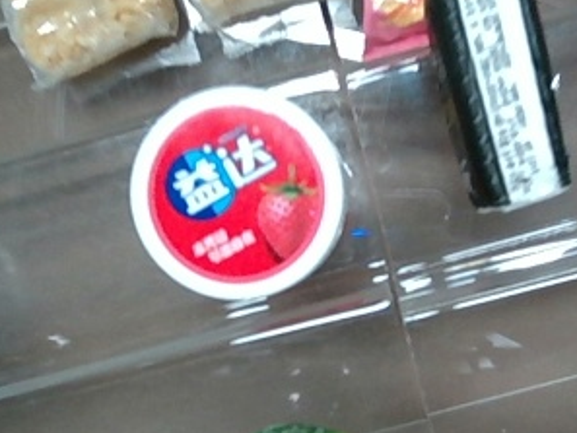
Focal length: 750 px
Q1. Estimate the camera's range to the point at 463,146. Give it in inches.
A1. 9.0 in.

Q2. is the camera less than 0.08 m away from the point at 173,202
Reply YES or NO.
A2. NO.

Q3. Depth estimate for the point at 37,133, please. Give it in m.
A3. 0.377 m.

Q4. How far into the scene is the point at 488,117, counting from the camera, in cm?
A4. 21.5 cm.

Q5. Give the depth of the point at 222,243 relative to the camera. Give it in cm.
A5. 19.5 cm.

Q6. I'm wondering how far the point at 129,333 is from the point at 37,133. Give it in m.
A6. 0.105 m.

